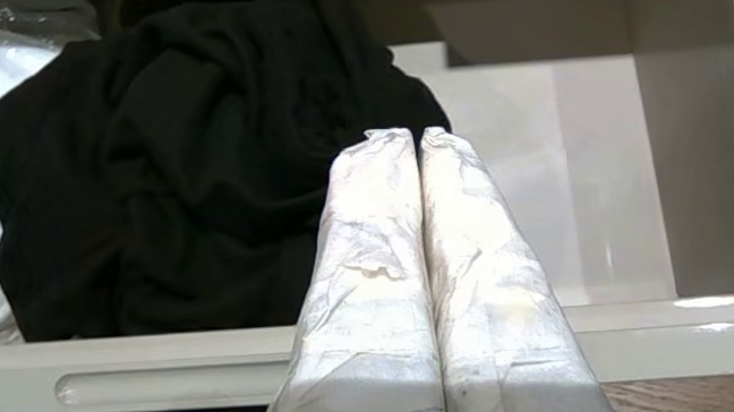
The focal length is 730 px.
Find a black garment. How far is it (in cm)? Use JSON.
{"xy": [168, 173], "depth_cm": 35.1}
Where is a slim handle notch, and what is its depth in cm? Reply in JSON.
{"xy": [158, 384], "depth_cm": 26.8}
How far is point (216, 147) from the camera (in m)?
0.35
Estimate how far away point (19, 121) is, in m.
0.42
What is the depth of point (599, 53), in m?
0.51
